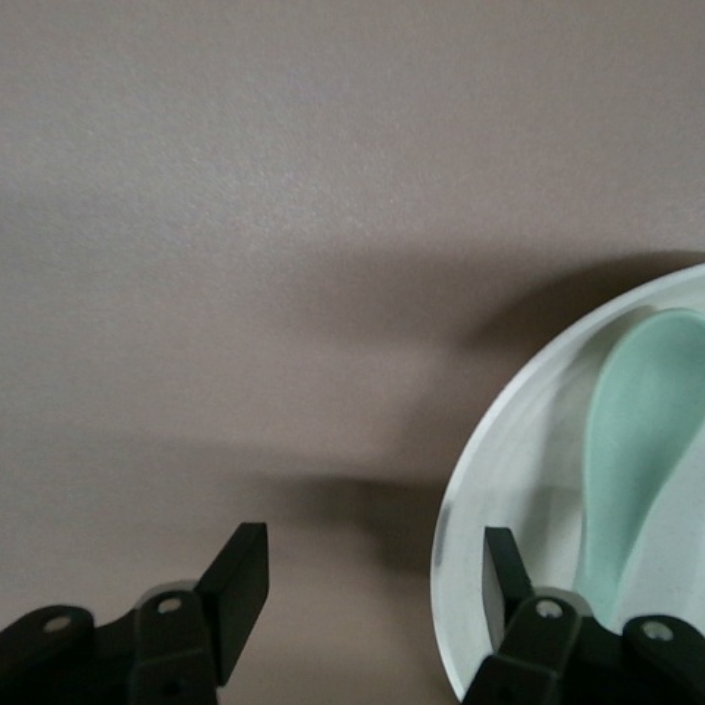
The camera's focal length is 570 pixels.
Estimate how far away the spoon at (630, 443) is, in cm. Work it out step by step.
Physical size ≈ 8.1 cm
Endpoints: (582, 545), (693, 313)
Size in the image = √((693 − 582)² + (545 − 313)²) = 257 px
Distance from the camera = focal length × physical size ÷ size in the image = 570 × 8.1 ÷ 257 = 18.0 cm
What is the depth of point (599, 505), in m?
0.18
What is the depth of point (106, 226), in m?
0.18
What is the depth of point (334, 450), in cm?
19.1
